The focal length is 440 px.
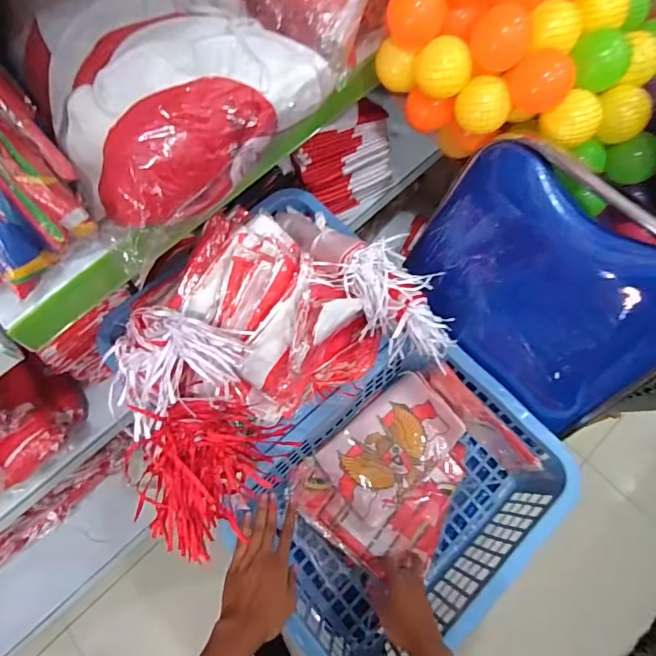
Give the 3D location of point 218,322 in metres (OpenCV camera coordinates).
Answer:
(-0.146, -0.009, 0.596)

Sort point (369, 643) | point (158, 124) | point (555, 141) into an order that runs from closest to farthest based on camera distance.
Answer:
point (158, 124) < point (555, 141) < point (369, 643)

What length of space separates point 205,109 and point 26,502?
0.725 m

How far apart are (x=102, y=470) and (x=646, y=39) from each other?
4.021 ft

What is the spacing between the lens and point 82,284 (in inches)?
19.24

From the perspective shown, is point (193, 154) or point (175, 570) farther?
point (175, 570)

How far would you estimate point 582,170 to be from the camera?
18.81 inches

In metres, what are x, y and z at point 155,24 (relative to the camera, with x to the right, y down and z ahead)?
(-0.172, -0.302, 0.428)

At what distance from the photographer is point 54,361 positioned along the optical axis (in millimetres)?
681

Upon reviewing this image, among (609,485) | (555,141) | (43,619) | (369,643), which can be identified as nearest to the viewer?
(555,141)

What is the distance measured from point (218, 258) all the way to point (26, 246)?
0.760 ft

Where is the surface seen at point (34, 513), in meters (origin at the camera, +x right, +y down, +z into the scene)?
(-0.616, 0.387, 0.954)

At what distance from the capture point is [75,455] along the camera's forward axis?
0.748m

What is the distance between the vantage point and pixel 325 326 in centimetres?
58.3

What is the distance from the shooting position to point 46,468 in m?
0.735

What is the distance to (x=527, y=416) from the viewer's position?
2.081ft

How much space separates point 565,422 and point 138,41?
0.691 m

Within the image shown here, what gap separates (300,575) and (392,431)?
0.249 meters

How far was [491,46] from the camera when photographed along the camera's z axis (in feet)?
1.438

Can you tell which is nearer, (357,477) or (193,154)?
(193,154)

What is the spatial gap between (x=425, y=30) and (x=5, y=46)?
0.453 m

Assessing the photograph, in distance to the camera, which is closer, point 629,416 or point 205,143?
point 205,143

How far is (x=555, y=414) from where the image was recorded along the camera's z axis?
636 mm
